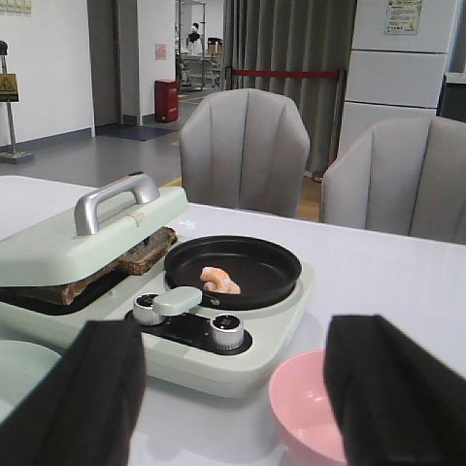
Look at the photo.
Tell me the distance from the viewpoint to the pink bowl located at (309, 432). Use a full sentence.
Answer: In this image, the depth of the pink bowl located at (309, 432) is roughly 41 centimeters.
How far vertically does the pink bowl located at (309, 432) sit from the gripper's forward line, in the gripper's own frame? Use a full sentence.
Answer: The vertical component of the pink bowl located at (309, 432)'s offset from the gripper axis, in the wrist image, is 24 centimeters down.
Tell me the sideways distance I'd have to cover to line up with the pink bowl located at (309, 432). Use a full sentence.
Answer: Centering the tool tip on the pink bowl located at (309, 432) calls for a sideways translation of 7 centimeters right.
In the direction the gripper is pointing, how far off is the shrimp located at (216, 279)? Use a full sentence.
Answer: The axial distance from the jaws to the shrimp located at (216, 279) is 38 centimeters.
Based on this wrist cam shot, is the shrimp located at (216, 279) left of where the TCP is now? (Y/N)
Answer: Y
